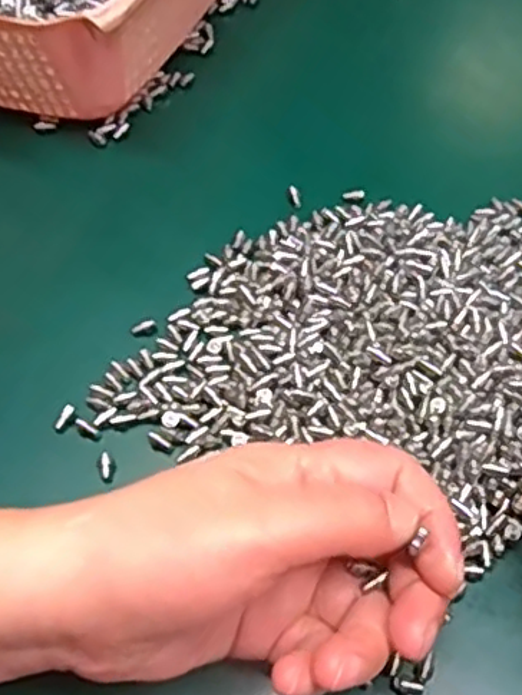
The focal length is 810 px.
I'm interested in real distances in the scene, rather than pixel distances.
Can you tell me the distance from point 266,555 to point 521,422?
130 millimetres

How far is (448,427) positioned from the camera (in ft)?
0.97

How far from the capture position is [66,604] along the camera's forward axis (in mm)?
216

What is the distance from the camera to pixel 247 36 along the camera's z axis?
1.520 ft

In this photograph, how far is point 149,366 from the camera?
0.34 meters

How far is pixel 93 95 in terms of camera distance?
39.9 centimetres

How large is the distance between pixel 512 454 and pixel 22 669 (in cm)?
17.6

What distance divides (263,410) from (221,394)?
19 mm

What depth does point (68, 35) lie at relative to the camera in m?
0.36

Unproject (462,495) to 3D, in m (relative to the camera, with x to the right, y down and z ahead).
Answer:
(0.074, 0.054, 0.286)

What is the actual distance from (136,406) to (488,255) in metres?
0.16

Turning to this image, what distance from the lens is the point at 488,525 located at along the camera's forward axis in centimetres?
28.4

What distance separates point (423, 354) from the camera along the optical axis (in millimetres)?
310

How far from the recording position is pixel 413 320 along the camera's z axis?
32.2 centimetres

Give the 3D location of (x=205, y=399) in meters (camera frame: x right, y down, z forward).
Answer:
(-0.021, 0.021, 0.321)

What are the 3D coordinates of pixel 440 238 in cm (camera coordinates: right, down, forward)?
(8.1, -4.9, 35.5)
